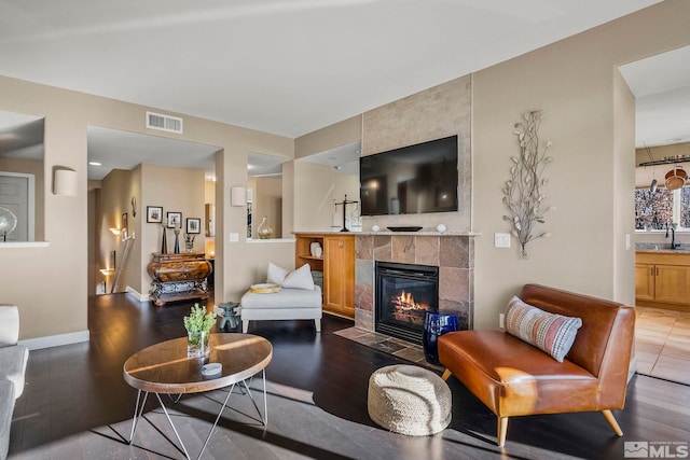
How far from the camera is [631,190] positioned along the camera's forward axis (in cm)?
297

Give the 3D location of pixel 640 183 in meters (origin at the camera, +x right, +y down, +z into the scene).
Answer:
(4.90, -0.77, 5.62)

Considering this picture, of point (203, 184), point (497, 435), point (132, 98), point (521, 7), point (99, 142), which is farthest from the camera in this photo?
point (203, 184)

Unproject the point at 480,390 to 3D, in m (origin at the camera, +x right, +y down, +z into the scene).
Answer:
(0.82, 0.98, 2.07)

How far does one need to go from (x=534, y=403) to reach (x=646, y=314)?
4222 millimetres

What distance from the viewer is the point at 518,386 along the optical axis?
6.24 feet

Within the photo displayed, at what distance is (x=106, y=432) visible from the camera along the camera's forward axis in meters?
2.05

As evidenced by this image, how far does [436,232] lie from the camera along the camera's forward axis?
3506mm

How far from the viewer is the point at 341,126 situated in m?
4.77

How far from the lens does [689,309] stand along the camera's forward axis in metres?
4.81

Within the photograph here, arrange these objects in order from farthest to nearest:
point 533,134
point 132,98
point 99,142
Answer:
point 99,142 > point 132,98 > point 533,134

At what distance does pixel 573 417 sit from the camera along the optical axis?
2229mm

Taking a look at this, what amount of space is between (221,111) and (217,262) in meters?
2.13

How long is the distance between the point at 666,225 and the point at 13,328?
798cm

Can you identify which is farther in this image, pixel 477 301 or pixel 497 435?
pixel 477 301

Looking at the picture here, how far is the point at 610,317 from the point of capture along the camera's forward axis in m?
2.01

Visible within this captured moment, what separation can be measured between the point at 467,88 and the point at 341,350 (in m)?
2.92

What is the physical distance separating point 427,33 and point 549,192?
1631 millimetres

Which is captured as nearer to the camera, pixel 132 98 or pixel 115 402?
pixel 115 402

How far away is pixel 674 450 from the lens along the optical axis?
6.19ft

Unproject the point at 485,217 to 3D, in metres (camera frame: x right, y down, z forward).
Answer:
(1.35, -0.12, 3.25)

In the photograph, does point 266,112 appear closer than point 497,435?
No

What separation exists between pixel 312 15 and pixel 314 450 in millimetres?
2803
